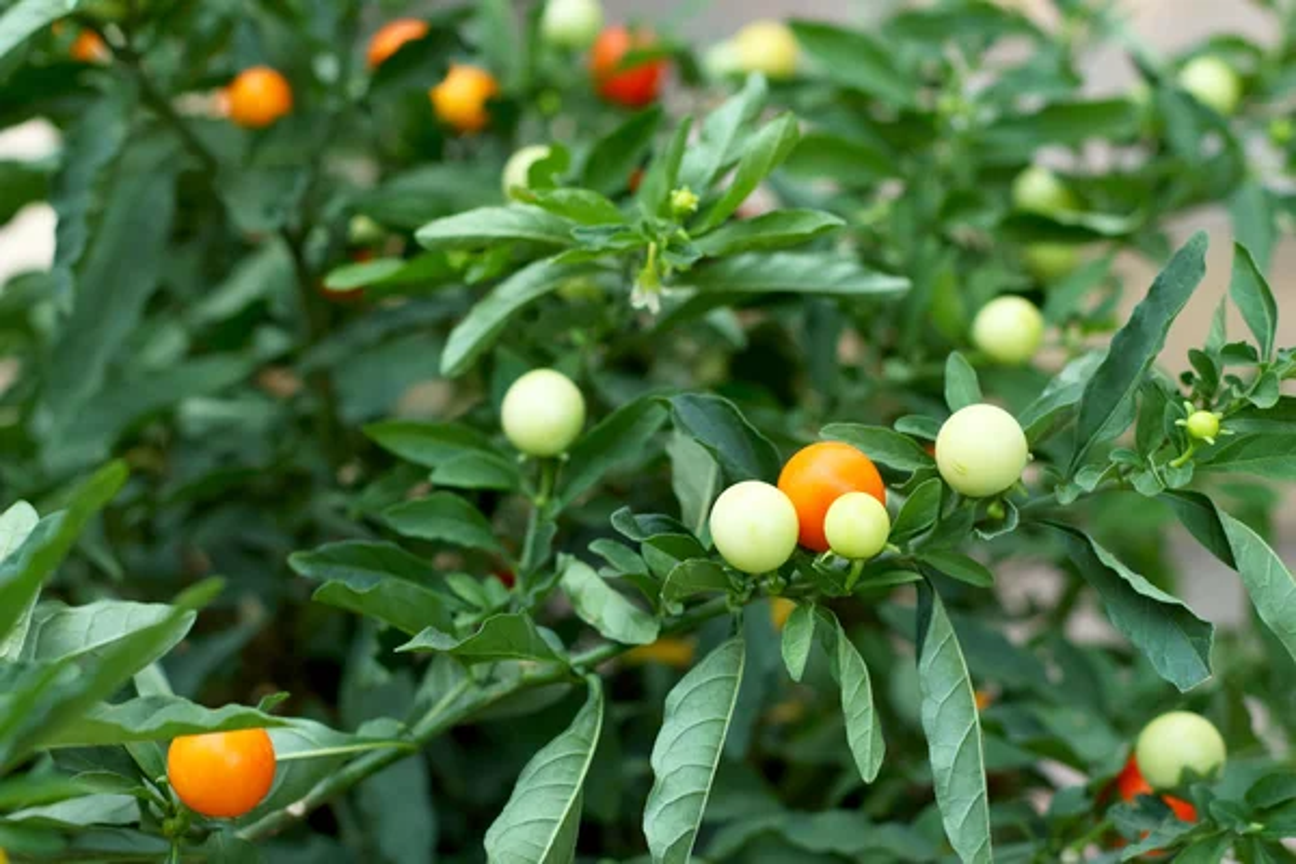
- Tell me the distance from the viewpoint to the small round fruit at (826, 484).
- 313 mm.
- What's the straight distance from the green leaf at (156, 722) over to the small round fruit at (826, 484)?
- 101 mm.
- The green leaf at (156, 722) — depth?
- 286 mm.
